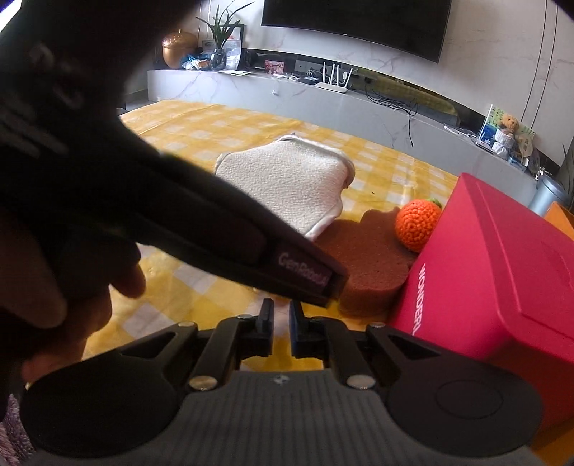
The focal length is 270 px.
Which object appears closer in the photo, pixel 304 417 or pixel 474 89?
pixel 304 417

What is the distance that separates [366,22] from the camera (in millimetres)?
1168

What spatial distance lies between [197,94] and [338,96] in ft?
3.61

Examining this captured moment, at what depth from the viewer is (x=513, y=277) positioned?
0.07m

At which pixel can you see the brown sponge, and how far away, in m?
(362, 255), 0.182 m

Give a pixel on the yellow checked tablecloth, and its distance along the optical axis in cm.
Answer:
(201,294), 18.1 cm

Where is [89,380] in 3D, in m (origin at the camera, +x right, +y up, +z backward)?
(-0.049, -0.035, -0.048)

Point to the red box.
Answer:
(502,272)

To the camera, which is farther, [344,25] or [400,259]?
[344,25]

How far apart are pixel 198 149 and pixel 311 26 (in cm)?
162.3

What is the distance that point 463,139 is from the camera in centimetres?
122.0

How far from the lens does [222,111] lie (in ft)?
1.66

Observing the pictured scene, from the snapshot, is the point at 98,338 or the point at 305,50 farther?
the point at 305,50

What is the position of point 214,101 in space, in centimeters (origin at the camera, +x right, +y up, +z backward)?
(-52.3, 104.9, -177.1)

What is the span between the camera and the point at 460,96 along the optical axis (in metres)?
1.25

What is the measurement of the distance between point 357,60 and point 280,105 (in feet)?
2.03

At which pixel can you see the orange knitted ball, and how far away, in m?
(418, 226), 0.172 m

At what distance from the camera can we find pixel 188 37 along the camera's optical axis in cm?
162.8

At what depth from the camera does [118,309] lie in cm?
15.9

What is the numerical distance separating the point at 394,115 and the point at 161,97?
1.90m

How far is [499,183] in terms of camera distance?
122.5 cm
